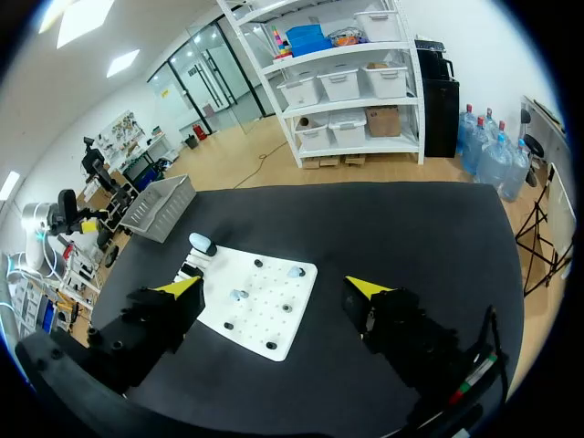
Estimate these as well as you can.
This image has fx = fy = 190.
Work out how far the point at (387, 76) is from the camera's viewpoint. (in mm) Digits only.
863
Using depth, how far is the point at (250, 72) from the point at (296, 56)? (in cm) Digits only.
228.0
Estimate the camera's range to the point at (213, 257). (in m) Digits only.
0.381
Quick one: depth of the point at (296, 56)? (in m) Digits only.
1.048
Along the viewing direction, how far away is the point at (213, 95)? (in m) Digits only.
3.296
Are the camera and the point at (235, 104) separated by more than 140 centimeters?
yes
